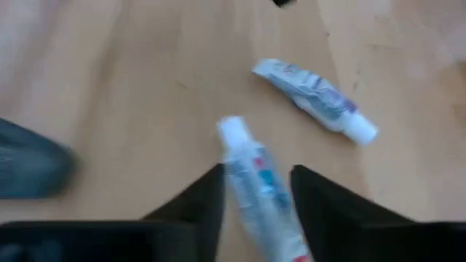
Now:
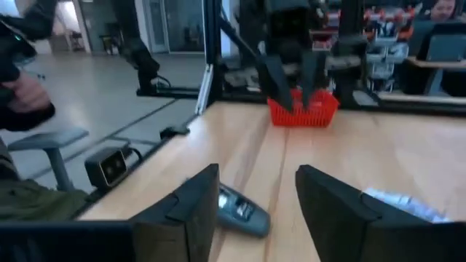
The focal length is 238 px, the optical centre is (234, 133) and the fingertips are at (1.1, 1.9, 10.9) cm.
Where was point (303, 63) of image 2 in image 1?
out of view
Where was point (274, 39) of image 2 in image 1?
out of view
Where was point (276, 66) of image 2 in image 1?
out of view
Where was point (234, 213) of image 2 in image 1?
out of view
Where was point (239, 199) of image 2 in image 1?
out of view
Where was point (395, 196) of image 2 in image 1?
[298, 75]
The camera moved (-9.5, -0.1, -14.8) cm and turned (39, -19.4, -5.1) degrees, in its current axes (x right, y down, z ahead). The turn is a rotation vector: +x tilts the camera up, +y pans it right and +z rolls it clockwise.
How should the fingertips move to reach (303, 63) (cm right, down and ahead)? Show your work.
Same point in image 1: out of view, so can't triangulate
Depth by eye ≈ 27.1 cm
Right of the camera = (x − centre x) × depth / focal length = (303 − 234) × 27.1 / 238 = 7.9 cm
Down from the camera = (y − centre y) × depth / focal length = (63 − 133) × 27.1 / 238 = -8.0 cm
From the fingertips = (right, down, depth) − fingertips = (7.9, -8.0, 27.1) − (1.1, 1.9, 10.9) = (6.8, -9.9, 16.2) cm
Is that point where the fingertips would close? no
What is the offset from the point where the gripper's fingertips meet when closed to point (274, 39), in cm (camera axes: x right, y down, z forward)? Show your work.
Same point in image 1: out of view, so can't triangulate
Depth by eye ≈ 29.3 cm
Right of the camera = (x − centre x) × depth / focal length = (274 − 234) × 29.3 / 238 = 4.9 cm
Down from the camera = (y − centre y) × depth / focal length = (39 − 133) × 29.3 / 238 = -11.6 cm
From the fingertips = (right, down, depth) − fingertips = (4.9, -11.6, 29.3) − (1.1, 1.9, 10.9) = (3.8, -13.5, 18.4) cm
Is that point where the fingertips would close? no
